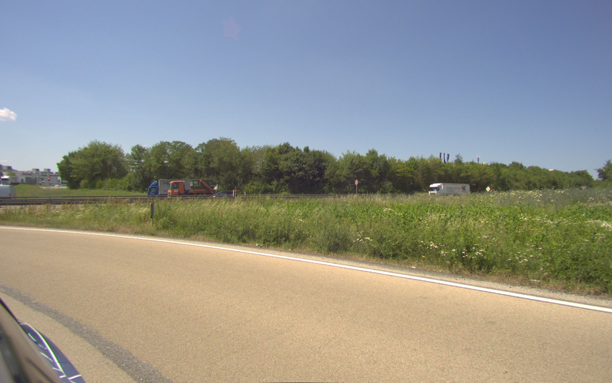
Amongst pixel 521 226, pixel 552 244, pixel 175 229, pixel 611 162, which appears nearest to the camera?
pixel 552 244

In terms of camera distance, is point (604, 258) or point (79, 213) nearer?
point (604, 258)

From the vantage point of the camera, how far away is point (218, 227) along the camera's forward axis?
9.13 metres

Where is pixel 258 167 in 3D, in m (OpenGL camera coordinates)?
(-10.51, 5.63, -78.85)

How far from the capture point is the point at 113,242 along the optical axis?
899 centimetres

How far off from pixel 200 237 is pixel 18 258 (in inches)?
161

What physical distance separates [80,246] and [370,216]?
26.5ft

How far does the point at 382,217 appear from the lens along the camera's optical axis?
9.14m

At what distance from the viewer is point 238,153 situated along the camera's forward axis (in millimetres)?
79708

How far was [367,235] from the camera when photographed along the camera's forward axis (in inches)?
293

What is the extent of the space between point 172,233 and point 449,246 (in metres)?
8.00

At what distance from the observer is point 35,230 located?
12016 millimetres

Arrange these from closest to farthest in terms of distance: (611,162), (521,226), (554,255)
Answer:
(554,255) < (521,226) < (611,162)

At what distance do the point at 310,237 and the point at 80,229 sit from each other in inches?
359

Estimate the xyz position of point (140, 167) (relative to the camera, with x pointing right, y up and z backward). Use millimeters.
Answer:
(-40201, 5579, -79480)

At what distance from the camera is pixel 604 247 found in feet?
15.3

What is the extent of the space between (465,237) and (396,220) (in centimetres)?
242

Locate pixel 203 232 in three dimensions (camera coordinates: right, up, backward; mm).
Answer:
(-3028, -1265, -9894)

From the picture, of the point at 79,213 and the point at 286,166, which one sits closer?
the point at 79,213

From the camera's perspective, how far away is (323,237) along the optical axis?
292 inches

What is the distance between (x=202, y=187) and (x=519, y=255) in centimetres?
4595

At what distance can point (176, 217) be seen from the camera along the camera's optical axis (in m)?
11.0

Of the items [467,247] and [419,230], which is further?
[419,230]
